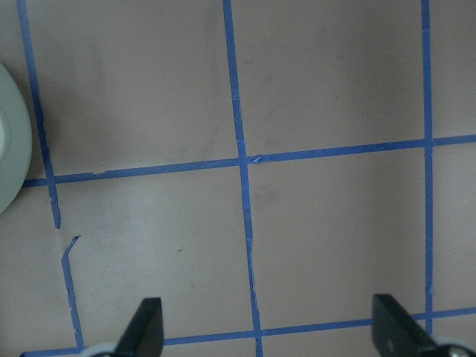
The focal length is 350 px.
In 3D, how far are the fingertips from the tape lines at pixel (248, 224)? Report lengths in mm. No need to be exact.

284 millimeters

